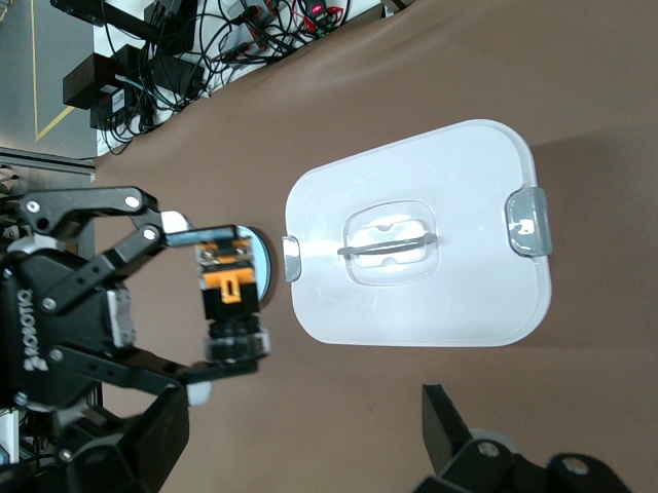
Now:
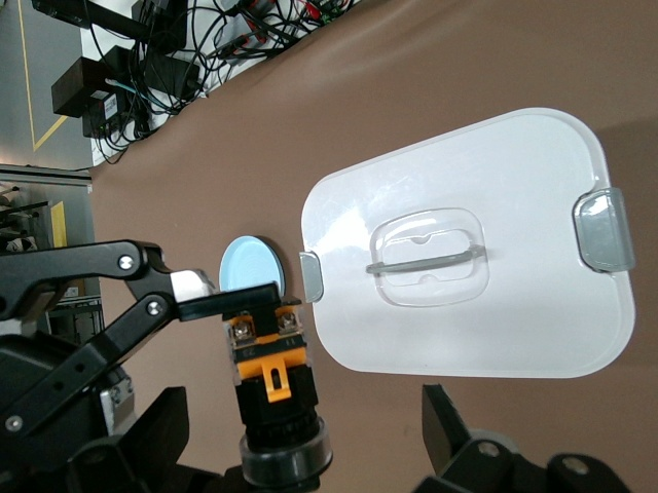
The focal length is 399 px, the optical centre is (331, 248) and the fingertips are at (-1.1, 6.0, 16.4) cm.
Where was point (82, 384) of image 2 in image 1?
[97, 281]
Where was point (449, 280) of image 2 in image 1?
[407, 263]
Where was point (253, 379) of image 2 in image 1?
[214, 288]
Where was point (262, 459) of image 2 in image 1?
[217, 342]
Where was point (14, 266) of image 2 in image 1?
[55, 199]
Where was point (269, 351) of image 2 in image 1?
[227, 268]
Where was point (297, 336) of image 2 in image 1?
[247, 260]
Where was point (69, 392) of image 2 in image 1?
[87, 285]
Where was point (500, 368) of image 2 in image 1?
[443, 338]
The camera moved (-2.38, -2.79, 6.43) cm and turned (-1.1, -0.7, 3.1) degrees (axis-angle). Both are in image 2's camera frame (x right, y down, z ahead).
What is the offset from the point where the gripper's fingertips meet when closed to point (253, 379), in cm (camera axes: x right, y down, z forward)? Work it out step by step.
In image 1: (214, 288)
Lens distortion: small
Corrected for the turn = (214, 288) rotated by (1.1, 0.7, -3.1) degrees = (222, 286)
Shift in y = 286 − 379 = -93 px
Pixels from centre = 286 − 248 = 38 px
Depth = (focal length × move down − pixels from centre × move ahead) ÷ shift = (399 × (-2.79) − 38 × 6.43) ÷ (-93) = (-1113.21 − 244.34) ÷ (-93) = -1357.55 ÷ (-93) = 14.6 cm
Right of the camera = (x − centre x) × depth ÷ focal length = (253 − 331) × 14.6 ÷ 399 = -2.9 cm
Down from the camera = (y − centre y) × depth ÷ focal length = (379 − 248) × 14.6 ÷ 399 = 4.8 cm
From the fingertips = (right, down, depth) − fingertips = (-2.9, 4.8, 14.6) − (-1.1, 6.0, 16.4) = (-1.8, -1.2, -1.8) cm
Between the fingers? maybe
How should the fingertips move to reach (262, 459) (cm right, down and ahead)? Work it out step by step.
In image 1: (217, 342)
Lens distortion: small
Corrected for the turn = (217, 342) rotated by (1.1, 0.7, -3.1) degrees = (228, 339)
Shift in y = 339 − 459 = -120 px
Pixels from centre = 339 − 248 = 91 px
Depth = (focal length × move down − pixels from centre × move ahead) ÷ shift = (399 × (-2.79) − 91 × 6.43) ÷ (-120) = (-1113.21 − 585.13) ÷ (-120) = -1698.34 ÷ (-120) = 14.2 cm
Right of the camera = (x − centre x) × depth ÷ focal length = (262 − 331) × 14.2 ÷ 399 = -2.5 cm
Down from the camera = (y − centre y) × depth ÷ focal length = (459 − 248) × 14.2 ÷ 399 = 7.5 cm
From the fingertips = (right, down, depth) − fingertips = (-2.5, 7.5, 14.2) − (-1.1, 6.0, 16.4) = (-1.4, 1.5, -2.2) cm
Between the fingers? maybe
